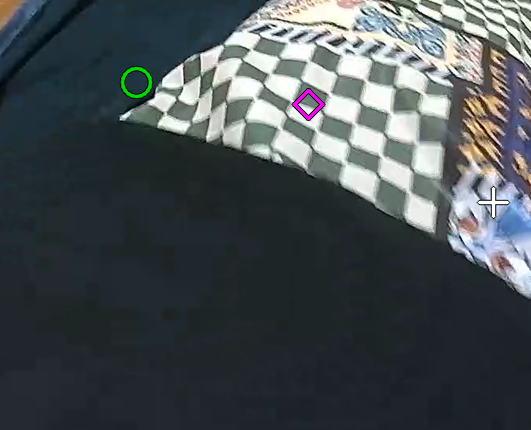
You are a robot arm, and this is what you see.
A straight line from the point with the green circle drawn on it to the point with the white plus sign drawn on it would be 0.248 m long.
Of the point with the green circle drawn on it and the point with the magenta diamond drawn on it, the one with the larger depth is the point with the green circle drawn on it.
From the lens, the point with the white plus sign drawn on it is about 0.188 m away.
